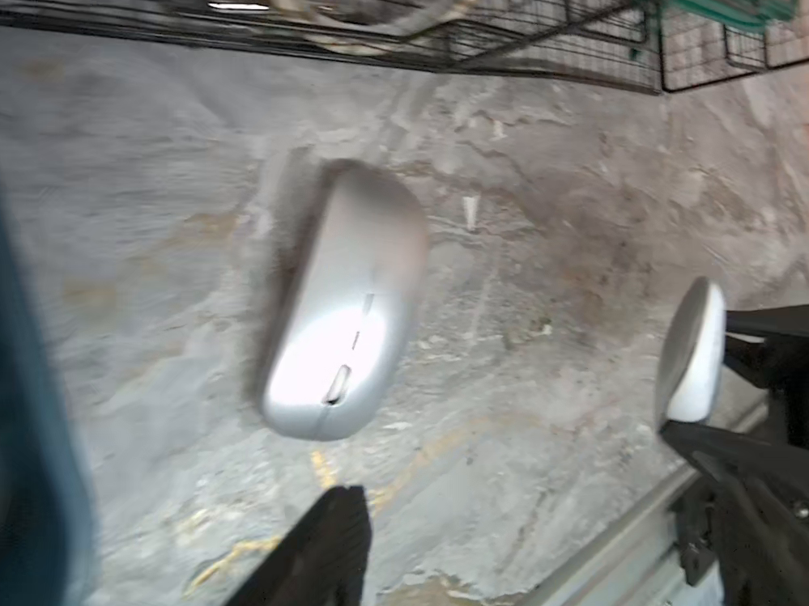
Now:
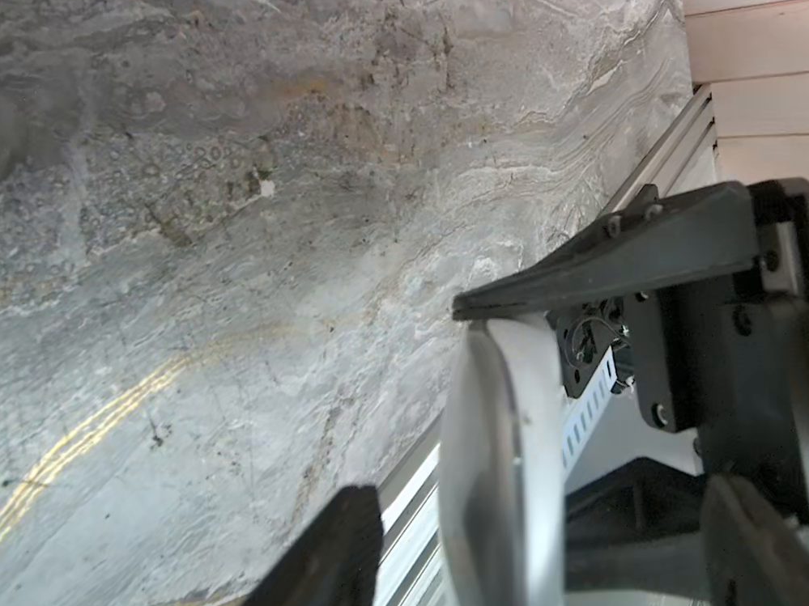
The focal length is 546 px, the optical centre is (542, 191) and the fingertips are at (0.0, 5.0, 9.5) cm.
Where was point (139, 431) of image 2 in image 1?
[465, 450]
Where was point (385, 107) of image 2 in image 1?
[609, 298]
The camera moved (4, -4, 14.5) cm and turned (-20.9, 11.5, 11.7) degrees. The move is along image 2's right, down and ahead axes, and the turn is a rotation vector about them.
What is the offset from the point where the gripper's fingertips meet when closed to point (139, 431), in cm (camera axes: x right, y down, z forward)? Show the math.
In image 1: (465, 450)
Lens distortion: small
With the camera's turn undone = (465, 450) rotated by (20.9, -11.5, -11.7) degrees = (394, 260)
Shift in x = 394 − 139 = 255 px
Pixels from centre = 394 − 542 = -148 px
Depth = (focal length × move right − pixels from centre × move ahead) ÷ shift = (546 × 4 − (-148) × 14.5) ÷ 255 = (2184 − (-2146)) ÷ 255 = 4330 ÷ 255 = 17.0 cm
Right of the camera ≈ -12.6 cm
Down from the camera ≈ 7.0 cm
From the fingertips = (right, down, depth) − fingertips = (-12.6, 7.0, 17.0) − (0.0, 5.0, 9.5) = (-12.6, 2.0, 7.5) cm
Between the fingers? no
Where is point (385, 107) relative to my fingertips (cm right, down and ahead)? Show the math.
In image 1: (609, 298)
Lens distortion: small
With the camera's turn undone = (609, 298) rotated by (20.9, -11.5, -11.7) degrees = (498, 93)
Shift in x = 498 − 385 = 113 px
Pixels from centre = 498 − 542 = -44 px
Depth = (focal length × move right − pixels from centre × move ahead) ÷ shift = (546 × 4 − (-44) × 14.5) ÷ 113 = (2184 − (-638)) ÷ 113 = 2822 ÷ 113 = 25.0 cm
Right of the camera ≈ -7.2 cm
Down from the camera ≈ -3.6 cm
From the fingertips = (right, down, depth) − fingertips = (-7.2, -3.6, 25.0) − (0.0, 5.0, 9.5) = (-7.2, -8.6, 15.5) cm
Between the fingers? no
